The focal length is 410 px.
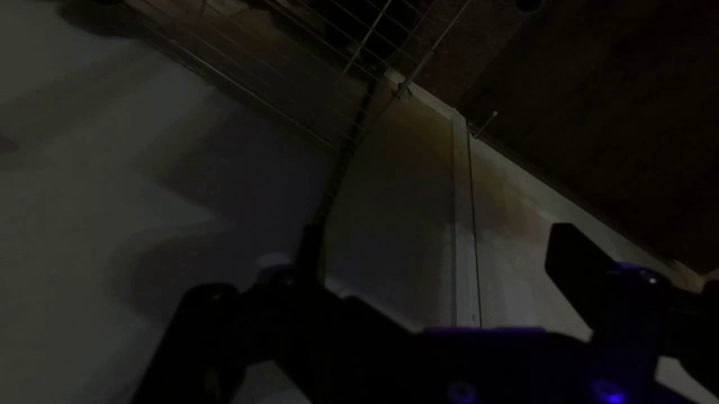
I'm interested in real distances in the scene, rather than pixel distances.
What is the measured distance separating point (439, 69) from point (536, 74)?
29.1cm

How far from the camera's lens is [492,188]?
1116mm

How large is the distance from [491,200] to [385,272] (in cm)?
52.3

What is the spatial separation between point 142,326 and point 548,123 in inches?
51.01

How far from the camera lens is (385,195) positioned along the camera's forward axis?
0.805 metres

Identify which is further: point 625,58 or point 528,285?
point 625,58

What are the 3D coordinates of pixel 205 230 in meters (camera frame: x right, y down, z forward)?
(-0.200, 0.035, 0.530)

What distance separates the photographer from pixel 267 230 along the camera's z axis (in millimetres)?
582

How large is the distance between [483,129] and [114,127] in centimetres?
110.9

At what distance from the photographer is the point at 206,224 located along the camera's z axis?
0.536m

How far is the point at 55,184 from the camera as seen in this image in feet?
1.522

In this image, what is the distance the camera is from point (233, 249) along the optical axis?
0.531 metres

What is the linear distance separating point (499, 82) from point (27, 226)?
4.003 ft

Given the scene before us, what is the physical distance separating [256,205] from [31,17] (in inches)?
17.46

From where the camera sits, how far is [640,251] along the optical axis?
146.9 cm

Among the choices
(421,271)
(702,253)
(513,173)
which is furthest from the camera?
(702,253)

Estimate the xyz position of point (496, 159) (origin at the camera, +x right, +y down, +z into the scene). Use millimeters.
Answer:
(428, -141, 1302)

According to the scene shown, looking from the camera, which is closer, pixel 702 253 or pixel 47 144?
pixel 47 144

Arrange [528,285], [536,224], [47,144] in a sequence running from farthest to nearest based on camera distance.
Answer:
1. [536,224]
2. [528,285]
3. [47,144]

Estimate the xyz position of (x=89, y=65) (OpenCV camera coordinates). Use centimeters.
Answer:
(-40.7, -20.6, 61.7)

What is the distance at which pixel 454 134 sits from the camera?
4.073ft

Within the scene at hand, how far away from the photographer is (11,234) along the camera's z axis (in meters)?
0.406

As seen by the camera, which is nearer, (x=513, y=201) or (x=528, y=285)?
(x=528, y=285)
